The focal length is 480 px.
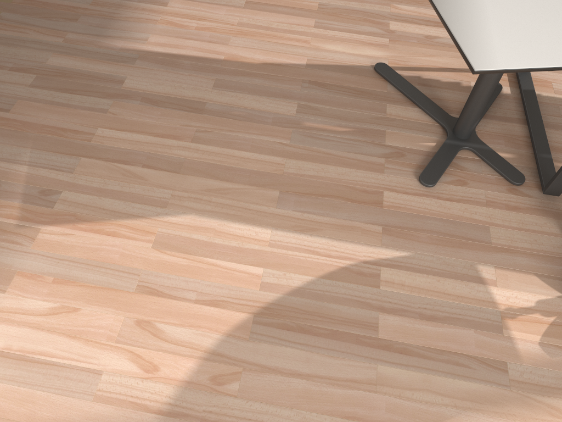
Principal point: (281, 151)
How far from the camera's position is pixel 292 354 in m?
1.54

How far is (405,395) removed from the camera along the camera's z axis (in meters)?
1.48

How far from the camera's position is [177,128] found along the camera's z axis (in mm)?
2126

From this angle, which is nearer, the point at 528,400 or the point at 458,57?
the point at 528,400

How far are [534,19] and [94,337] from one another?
5.75 ft

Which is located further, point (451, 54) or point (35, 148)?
point (451, 54)

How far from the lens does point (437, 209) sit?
1.92 meters

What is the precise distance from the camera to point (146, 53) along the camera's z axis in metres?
2.44

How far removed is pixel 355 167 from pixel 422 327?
2.25 feet

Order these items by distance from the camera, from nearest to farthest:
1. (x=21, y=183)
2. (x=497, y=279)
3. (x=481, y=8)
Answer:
(x=481, y=8)
(x=497, y=279)
(x=21, y=183)

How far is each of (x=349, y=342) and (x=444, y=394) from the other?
0.32 meters

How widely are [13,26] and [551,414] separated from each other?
2.85 metres

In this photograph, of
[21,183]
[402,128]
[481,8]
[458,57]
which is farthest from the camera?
[458,57]

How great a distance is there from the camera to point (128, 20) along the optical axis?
261 cm

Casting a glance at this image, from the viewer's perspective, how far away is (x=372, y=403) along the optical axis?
4.78ft

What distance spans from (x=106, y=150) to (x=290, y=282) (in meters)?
0.95

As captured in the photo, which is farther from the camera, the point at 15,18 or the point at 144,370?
the point at 15,18

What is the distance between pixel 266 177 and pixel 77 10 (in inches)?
60.1

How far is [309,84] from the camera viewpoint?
2355 millimetres

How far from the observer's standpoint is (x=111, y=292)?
5.37ft

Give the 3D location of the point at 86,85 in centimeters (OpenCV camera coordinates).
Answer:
(-91, -31, 227)

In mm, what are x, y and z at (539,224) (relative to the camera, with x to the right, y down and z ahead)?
(1019, 288, 1901)

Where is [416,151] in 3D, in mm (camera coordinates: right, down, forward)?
(591, 3, 2110)
